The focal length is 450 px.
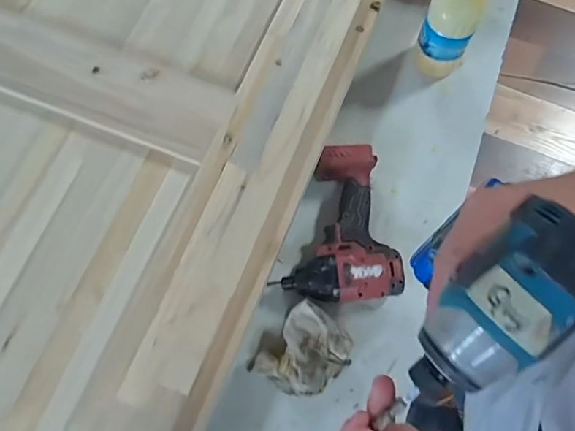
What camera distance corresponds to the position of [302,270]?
0.55 metres

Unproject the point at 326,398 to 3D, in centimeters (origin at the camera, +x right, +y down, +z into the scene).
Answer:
(4.9, 22.5, 55.0)

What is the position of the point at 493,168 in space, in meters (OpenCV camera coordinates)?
(0.651, -0.149, 1.384)

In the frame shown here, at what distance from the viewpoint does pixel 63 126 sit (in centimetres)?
57.0

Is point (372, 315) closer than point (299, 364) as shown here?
No

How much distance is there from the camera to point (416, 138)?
638 millimetres

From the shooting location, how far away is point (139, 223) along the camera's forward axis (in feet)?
1.79

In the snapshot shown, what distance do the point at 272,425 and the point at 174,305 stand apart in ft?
0.65

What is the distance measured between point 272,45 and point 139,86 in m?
0.17

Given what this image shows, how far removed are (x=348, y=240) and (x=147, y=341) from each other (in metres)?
0.26

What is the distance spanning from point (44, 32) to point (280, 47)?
0.30 m

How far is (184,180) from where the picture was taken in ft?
1.80

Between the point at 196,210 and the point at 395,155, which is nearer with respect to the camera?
the point at 196,210

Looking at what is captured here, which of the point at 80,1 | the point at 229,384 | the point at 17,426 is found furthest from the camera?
the point at 80,1

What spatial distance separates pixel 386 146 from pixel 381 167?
0.03m

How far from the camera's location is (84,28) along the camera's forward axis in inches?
23.63

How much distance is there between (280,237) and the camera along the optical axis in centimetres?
53.6

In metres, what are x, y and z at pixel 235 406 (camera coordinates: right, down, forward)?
(-0.062, 0.229, 0.543)

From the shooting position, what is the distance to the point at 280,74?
0.57 meters

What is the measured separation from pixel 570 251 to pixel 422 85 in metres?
0.51

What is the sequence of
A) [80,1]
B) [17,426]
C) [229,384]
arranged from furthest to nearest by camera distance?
[80,1] > [229,384] > [17,426]

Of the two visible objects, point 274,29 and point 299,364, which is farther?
point 274,29

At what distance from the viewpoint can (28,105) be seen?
1.881 feet
